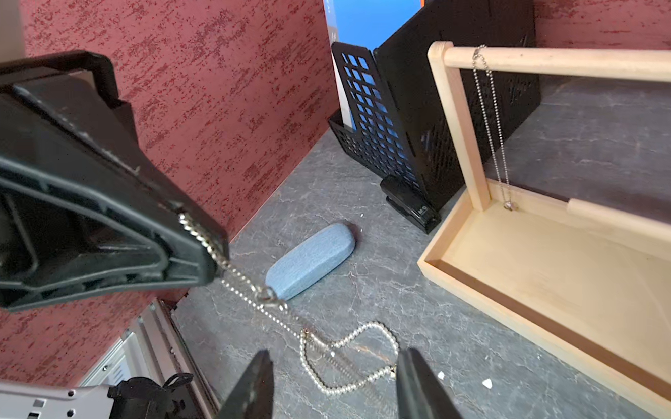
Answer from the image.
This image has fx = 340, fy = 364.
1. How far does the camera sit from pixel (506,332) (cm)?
about 39.7 centimetres
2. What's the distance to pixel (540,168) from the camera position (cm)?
about 48.7 centimetres
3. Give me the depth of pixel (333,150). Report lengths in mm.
about 730 millimetres
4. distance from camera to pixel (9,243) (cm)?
about 10.7 centimetres
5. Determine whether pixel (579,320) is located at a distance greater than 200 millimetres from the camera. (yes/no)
yes
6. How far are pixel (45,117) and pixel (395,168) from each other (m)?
about 0.467 metres
